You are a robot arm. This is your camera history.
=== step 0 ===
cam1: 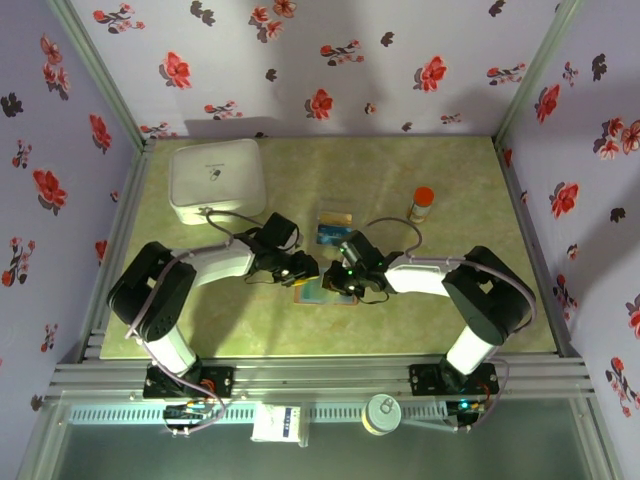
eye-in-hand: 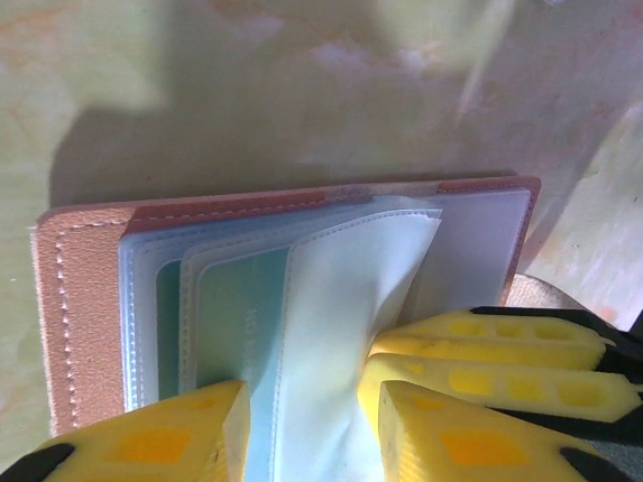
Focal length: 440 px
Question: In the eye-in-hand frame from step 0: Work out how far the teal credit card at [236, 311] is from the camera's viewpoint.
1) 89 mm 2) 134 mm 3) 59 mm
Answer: 1) 89 mm

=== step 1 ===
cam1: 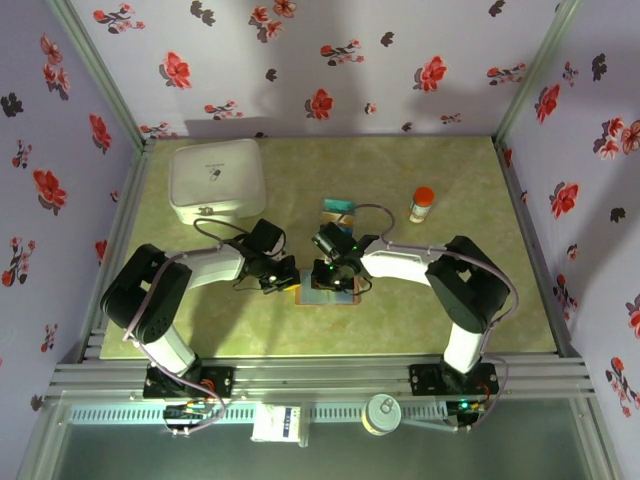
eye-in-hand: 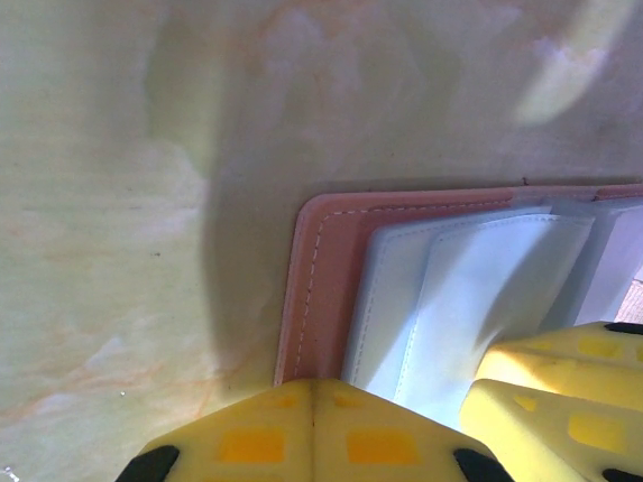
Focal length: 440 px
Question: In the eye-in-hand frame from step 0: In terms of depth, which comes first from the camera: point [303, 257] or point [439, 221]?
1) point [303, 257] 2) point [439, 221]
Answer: 1) point [303, 257]

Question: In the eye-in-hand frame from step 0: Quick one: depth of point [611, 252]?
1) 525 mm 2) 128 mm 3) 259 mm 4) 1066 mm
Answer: 3) 259 mm

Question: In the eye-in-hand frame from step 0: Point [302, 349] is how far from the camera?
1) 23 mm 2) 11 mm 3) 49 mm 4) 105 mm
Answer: 4) 105 mm

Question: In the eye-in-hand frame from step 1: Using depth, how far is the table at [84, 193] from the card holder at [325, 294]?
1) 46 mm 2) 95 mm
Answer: 1) 46 mm

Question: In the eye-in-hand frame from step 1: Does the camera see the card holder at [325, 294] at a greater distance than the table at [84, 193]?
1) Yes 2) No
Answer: 1) Yes

